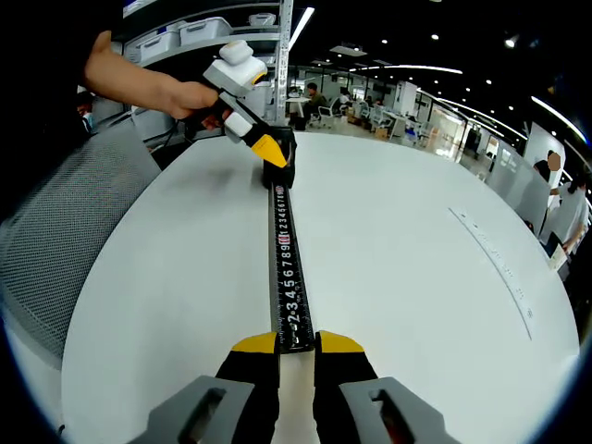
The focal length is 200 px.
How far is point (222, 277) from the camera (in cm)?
16.3
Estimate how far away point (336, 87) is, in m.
4.474
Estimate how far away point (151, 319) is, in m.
0.121
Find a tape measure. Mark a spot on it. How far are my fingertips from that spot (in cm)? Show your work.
Where the fingertips would meet: pixel (304, 325), depth ≈ 12.5 cm
Tape measure: pixel (292, 314), depth ≈ 12.3 cm
Forward = object depth − fingertip depth = 12.3 − 12.5 = -0.2 cm
Right of the fingertips ≈ -0.8 cm
Down from the fingertips ≈ -1.0 cm
Straight-line distance = √(forward² + right² + down²) = √((-0.2)² + (-0.8)² + (-1.0)²) = 1.3 cm
